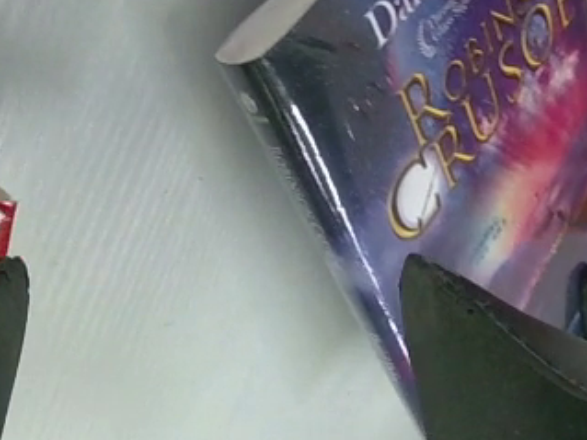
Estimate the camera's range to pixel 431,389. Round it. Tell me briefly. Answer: 13 centimetres or so.
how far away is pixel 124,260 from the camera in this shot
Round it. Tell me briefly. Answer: Around 21 centimetres.
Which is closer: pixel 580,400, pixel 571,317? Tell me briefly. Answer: The closer one is pixel 580,400.
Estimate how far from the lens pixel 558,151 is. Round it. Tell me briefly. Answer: Maybe 28 centimetres.
